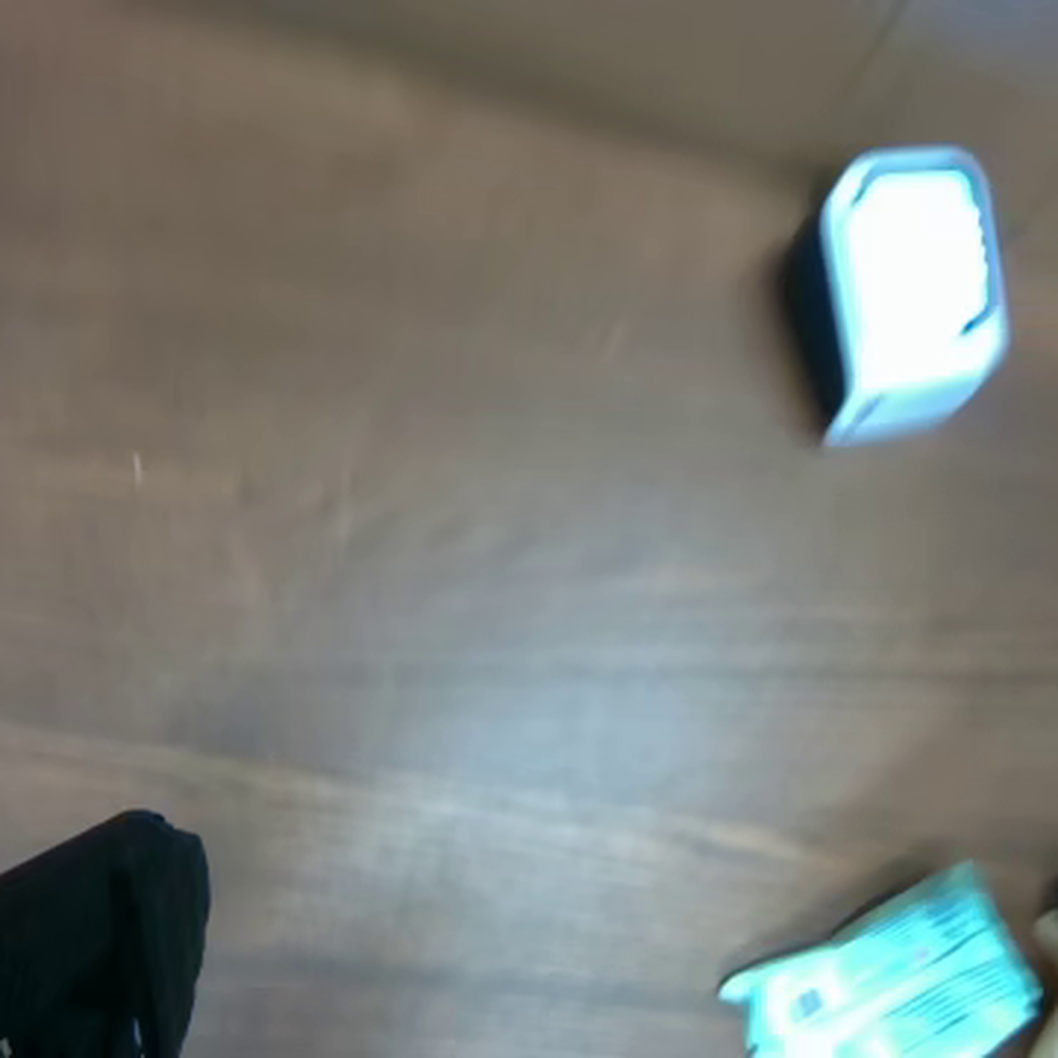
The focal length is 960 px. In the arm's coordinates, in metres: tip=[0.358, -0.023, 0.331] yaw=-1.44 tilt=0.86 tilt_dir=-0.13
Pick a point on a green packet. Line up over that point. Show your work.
Green packet: pixel (915, 988)
Spot straight below the gripper: (409, 885)
Gap right in the picture ≈ 0.220 m
Gap up in the picture ≈ -0.041 m
Picture right, in the arm's axes = (cos(yaw), sin(yaw)) = (cos(-1.44), sin(-1.44)) = (0.130, -0.991)
Picture up, in the arm's axes = (-sin(yaw), cos(yaw)) = (0.991, 0.130)
Move = gap right × picture right + gap up × picture up = 0.220 × (0.130, -0.991) + (-0.041) × (0.991, 0.130) = (-0.012, -0.223) m
Goal = tip + move = (0.358, -0.023) + (-0.012, -0.223) = (0.346, -0.246) m
Distance to move = √((-0.012)² + (-0.223)²) = 0.223 m
Lined up already (within 0.02 m)? 0.223 ≥ 0.02, so no
